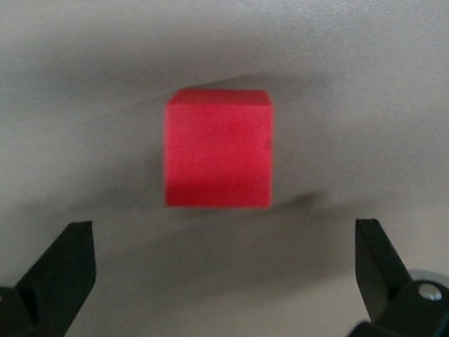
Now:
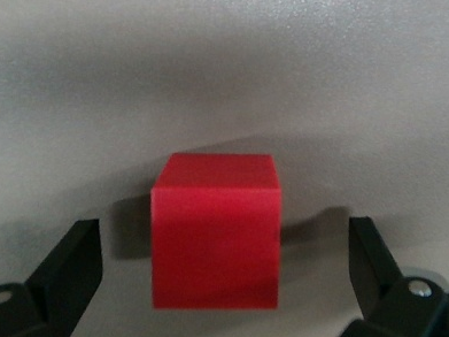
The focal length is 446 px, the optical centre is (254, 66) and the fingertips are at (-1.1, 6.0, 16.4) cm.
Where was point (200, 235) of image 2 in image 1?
[204, 142]
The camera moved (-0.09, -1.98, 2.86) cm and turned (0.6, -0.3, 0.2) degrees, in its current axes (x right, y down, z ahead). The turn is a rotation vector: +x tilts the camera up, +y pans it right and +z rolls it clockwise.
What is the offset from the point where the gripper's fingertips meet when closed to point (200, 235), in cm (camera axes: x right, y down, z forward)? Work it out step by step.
Same point in image 1: (204, 142)
Lens distortion: small
Without the rotation = (204, 142) rotated by (-0.6, 0.3, -0.2) degrees = (207, 147)
Shift in y = 147 - 235 = -88 px
Pixels from centre = 147 - 66 = 81 px
Depth = (focal length · move down - pixels from centre · move ahead) / shift = (446 · (-1.98) - 81 · 2.86) / (-88) = (-883.08 - 231.66) / (-88) = -1114.74 / (-88) = 12.7 cm
Right of the camera = (x - centre x) · depth / focal length = (200 - 254) · 12.7 / 446 = -1.5 cm
Down from the camera = (y - centre y) · depth / focal length = (235 - 66) · 12.7 / 446 = 4.8 cm
Offset = (right, down, depth) - fingertips = (-1.5, 4.8, 12.7) - (-1.1, 6.0, 16.4) = (-0.4, -1.2, -3.7) cm
Between the fingers? maybe
